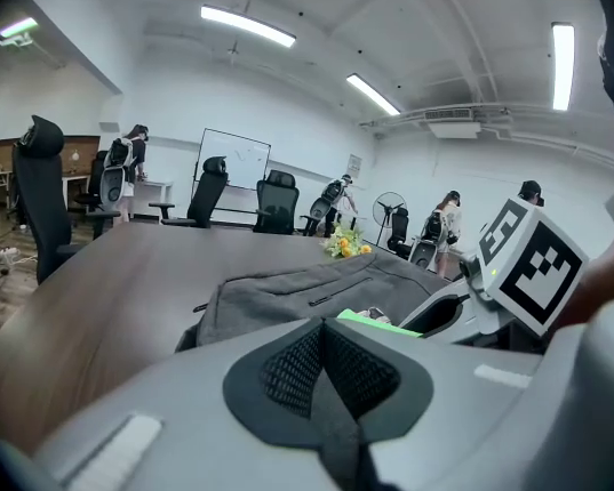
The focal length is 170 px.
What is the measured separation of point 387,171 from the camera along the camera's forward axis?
3.969 metres

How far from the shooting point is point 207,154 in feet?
8.093

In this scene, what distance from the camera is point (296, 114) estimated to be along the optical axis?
2.958 metres

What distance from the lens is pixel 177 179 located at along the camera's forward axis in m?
2.531

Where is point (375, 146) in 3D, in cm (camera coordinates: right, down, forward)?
(189.1, -275.9, 415.5)

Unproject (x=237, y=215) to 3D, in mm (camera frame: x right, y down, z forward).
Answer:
(-1363, -580, 3229)

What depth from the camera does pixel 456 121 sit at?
1895 millimetres

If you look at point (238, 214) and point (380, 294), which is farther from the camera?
point (238, 214)

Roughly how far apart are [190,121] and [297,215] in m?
2.800

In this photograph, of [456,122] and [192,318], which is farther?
[456,122]

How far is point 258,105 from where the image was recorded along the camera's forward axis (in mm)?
2594

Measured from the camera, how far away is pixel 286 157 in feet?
10.564

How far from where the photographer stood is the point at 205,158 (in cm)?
247.3

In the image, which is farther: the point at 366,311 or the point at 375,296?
the point at 375,296

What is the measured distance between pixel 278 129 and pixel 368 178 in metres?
2.769

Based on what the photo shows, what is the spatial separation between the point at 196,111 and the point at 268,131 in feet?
4.433

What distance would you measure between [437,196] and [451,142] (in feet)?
4.138

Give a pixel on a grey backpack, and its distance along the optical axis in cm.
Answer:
[285, 290], 27.2 cm
